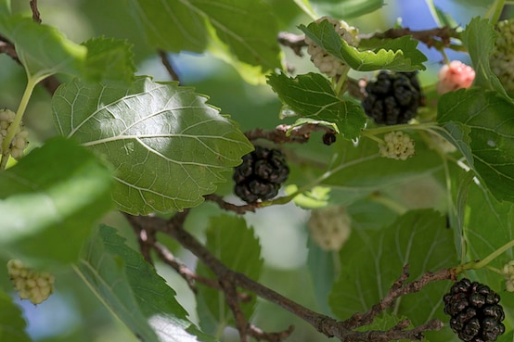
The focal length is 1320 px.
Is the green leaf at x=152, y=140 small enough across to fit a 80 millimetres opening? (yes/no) yes
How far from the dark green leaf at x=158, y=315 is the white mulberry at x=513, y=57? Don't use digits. one hundred seventeen millimetres
